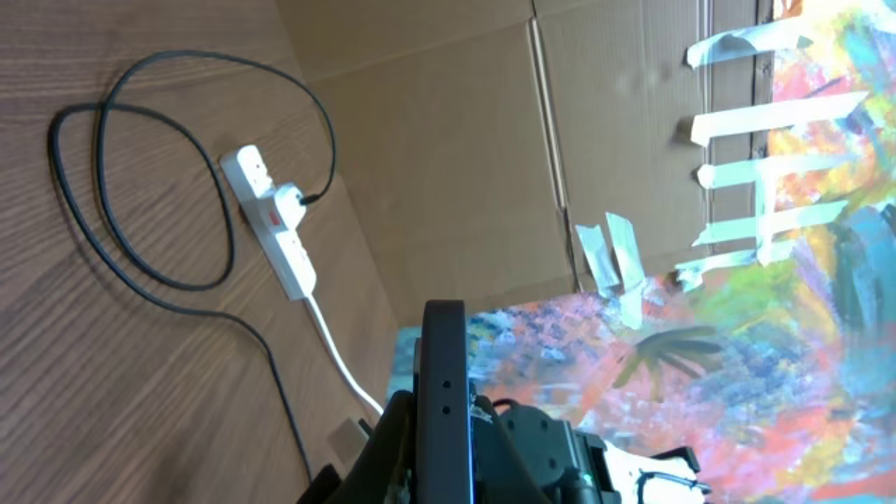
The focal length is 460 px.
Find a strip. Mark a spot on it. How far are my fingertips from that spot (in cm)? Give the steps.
Where the fingertips would meet: at (444, 413), depth ≈ 9.5 cm
Strip: at (781, 114), depth ≈ 88.1 cm
Forward = object depth - fingertip depth = 88.1 - 9.5 = 78.6 cm
Right of the fingertips ≈ 65.2 cm
Down from the fingertips ≈ -30.5 cm
Total distance = √(forward² + right² + down²) = √(78.6² + 65.2² + (-30.5)²) = 106.6 cm
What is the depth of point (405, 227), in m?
0.990
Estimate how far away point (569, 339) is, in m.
1.137
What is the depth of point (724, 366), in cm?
117.4
